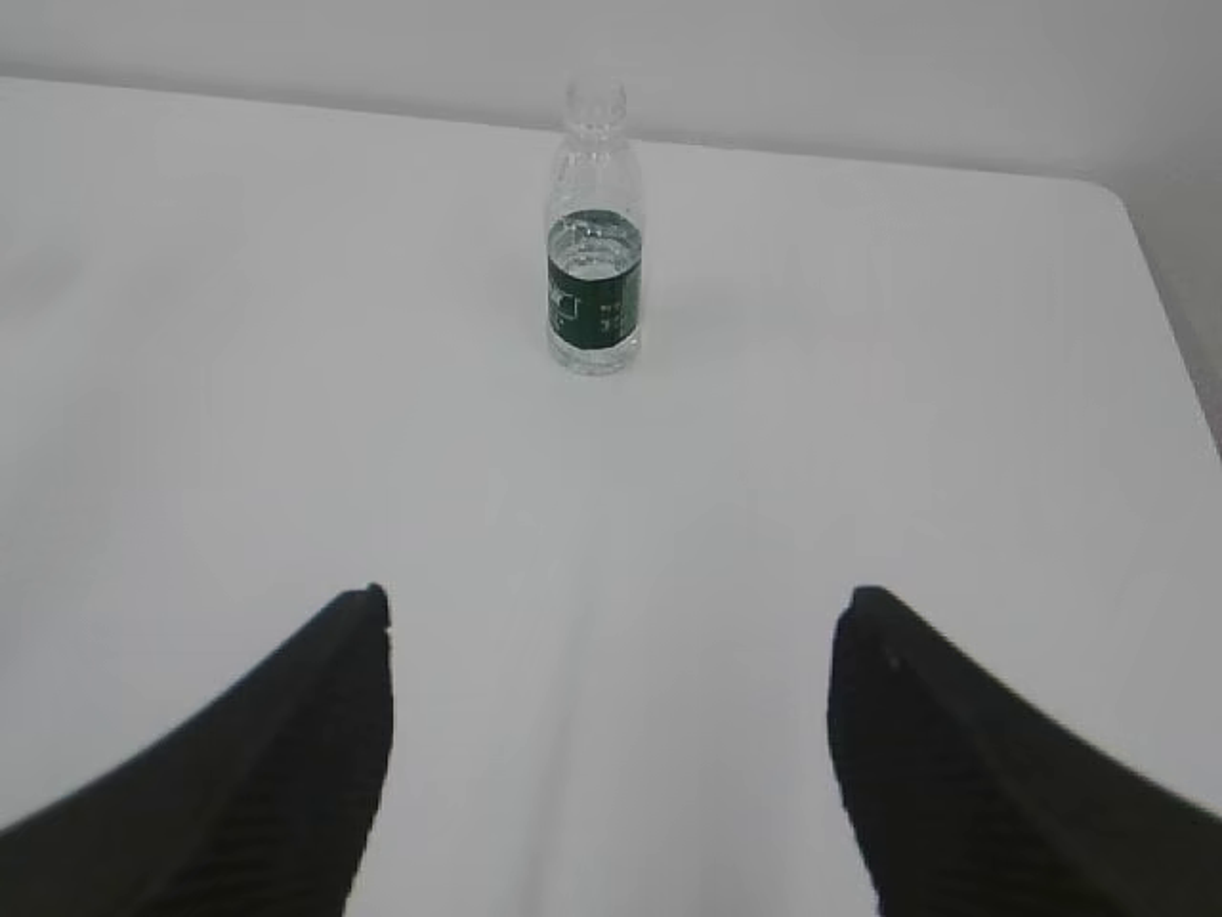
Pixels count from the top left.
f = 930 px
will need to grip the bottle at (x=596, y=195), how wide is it 5.4 centimetres
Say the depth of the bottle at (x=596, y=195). Estimated at 49.7 centimetres.
